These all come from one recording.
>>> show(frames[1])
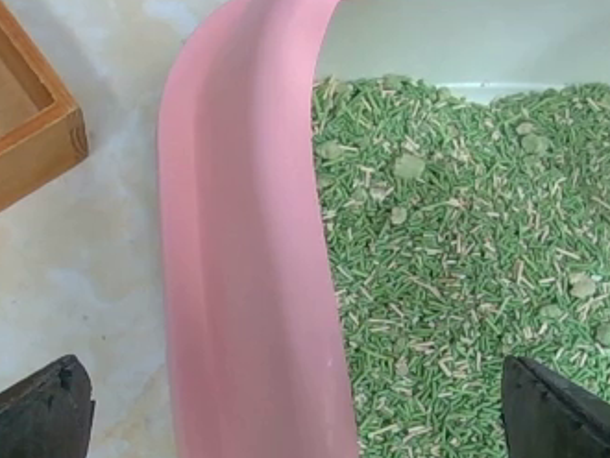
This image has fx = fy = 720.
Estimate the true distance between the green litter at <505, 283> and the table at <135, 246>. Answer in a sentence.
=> It comes to 6.1 inches.
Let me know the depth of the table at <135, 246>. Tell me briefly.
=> Maybe 12.0 inches.
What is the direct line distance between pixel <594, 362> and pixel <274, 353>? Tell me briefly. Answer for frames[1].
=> About 6.6 inches.
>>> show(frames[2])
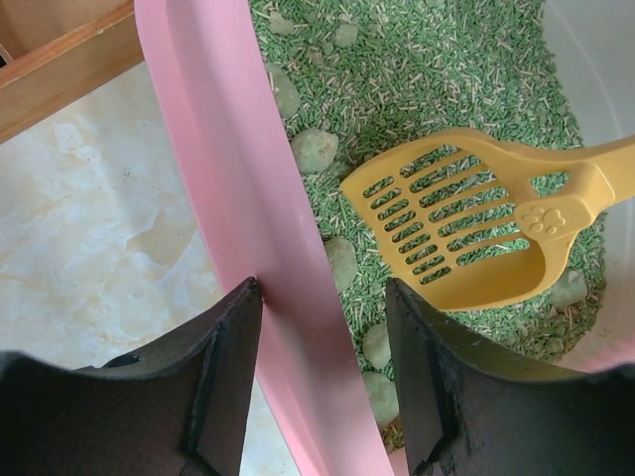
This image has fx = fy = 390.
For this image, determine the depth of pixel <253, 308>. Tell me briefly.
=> Somewhere near 5.1 inches.
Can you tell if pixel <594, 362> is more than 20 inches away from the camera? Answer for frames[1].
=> No.
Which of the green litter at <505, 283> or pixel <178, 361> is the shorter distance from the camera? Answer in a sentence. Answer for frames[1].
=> It looks like pixel <178, 361> is nearer.
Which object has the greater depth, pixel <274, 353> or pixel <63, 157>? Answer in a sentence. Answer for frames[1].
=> Pixel <63, 157> is deeper.
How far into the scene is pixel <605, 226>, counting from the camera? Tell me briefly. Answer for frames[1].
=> 13.0 inches, roughly.
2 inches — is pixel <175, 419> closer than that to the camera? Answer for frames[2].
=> No.
